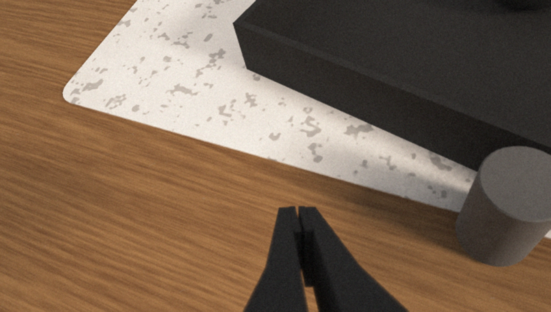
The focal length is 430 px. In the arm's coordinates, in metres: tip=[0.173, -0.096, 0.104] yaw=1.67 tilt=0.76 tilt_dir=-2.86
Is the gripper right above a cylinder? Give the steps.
Cylinder: pixel (507, 207)
Where the gripper would land if lowered vertically: (316, 293)
Offset right in the picture ≈ 0.080 m
Offset up in the picture ≈ 0.013 m
Picture right, in the arm's axes = (cos(yaw), sin(yaw)) = (cos(1.67), sin(1.67)) = (-0.099, 0.995)
Picture up, in the arm's axes = (-sin(yaw), cos(yaw)) = (-0.995, -0.099)
Move = offset right · picture right + offset up · picture up = 0.080 · (-0.099, 0.995) + 0.013 · (-0.995, -0.099) = (-0.021, 0.078) m
Goal = tip + move = (0.173, -0.096) + (-0.021, 0.078) = (0.152, -0.018) m
Distance to move = √((-0.021)² + 0.078²) = 0.081 m
Lined up (within 0.02 m)? 0.081 ≥ 0.02, so no
